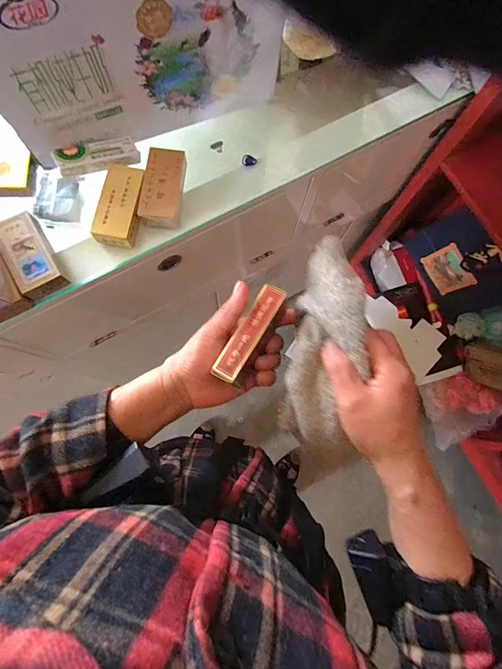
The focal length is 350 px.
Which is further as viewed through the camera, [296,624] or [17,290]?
[17,290]

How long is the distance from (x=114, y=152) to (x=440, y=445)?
3.573ft

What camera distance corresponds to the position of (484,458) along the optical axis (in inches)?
41.58

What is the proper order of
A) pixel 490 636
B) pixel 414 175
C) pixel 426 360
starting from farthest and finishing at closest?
pixel 426 360 → pixel 414 175 → pixel 490 636

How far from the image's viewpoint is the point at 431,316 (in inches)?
39.72

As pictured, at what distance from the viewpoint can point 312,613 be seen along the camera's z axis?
23.5 cm

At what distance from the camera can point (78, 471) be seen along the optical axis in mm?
302

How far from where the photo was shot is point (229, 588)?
0.696ft

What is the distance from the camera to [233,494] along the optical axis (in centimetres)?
39.1

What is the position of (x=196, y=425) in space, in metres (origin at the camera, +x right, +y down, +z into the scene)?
(-0.213, 0.351, 1.345)

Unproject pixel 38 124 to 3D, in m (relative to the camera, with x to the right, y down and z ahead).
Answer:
(-0.260, -0.258, 0.424)

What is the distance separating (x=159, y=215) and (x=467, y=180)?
0.691 metres

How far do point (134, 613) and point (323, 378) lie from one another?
0.209m

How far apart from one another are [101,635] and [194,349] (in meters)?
0.216

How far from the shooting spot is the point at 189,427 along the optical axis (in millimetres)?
1341

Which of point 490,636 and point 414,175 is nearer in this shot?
point 490,636

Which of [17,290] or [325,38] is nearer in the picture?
[17,290]

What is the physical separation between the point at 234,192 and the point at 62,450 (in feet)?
1.792

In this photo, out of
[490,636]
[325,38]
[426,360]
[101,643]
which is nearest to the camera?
[101,643]

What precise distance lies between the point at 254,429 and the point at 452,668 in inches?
41.56

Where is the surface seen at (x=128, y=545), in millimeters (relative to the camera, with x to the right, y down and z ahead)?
(-77, 133, 219)

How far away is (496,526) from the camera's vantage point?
122.9cm

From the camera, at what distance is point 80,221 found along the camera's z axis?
0.478m
